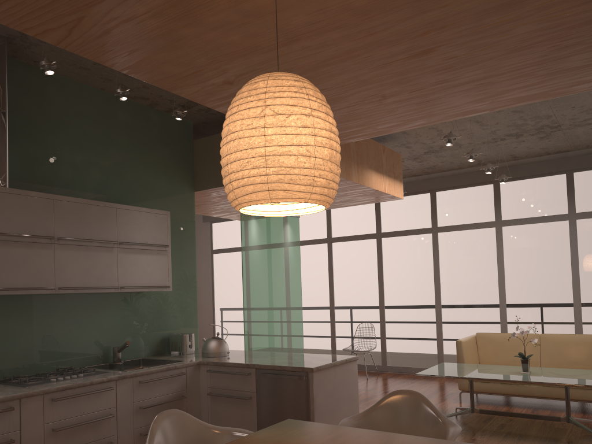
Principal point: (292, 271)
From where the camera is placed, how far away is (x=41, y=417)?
3.35 metres

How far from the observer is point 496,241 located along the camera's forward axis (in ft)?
26.3

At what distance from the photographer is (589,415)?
5.65m

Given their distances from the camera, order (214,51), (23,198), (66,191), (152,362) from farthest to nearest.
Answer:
(152,362) → (66,191) → (23,198) → (214,51)

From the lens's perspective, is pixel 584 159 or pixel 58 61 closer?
pixel 58 61

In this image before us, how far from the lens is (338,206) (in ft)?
22.7

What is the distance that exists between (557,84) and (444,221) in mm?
5189

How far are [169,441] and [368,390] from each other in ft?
17.0

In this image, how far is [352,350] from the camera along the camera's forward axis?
9418mm

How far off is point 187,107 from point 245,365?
8.91 ft

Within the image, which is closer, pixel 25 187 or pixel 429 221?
pixel 25 187

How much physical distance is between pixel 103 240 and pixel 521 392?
498cm

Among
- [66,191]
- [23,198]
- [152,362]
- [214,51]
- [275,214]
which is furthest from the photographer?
[152,362]

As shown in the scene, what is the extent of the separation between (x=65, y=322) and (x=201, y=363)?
1.19m

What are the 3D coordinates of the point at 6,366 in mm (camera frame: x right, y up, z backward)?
(-2163, -717, -3862)

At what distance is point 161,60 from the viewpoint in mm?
2848

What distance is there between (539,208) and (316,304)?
423 cm

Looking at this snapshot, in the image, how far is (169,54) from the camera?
2770 mm

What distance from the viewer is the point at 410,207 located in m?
8.84

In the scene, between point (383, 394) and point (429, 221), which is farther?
point (429, 221)

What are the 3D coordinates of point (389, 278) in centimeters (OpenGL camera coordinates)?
(172, -13, -903)

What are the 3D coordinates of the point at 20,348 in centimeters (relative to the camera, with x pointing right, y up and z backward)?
(-211, -60, -396)

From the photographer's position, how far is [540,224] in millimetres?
7678
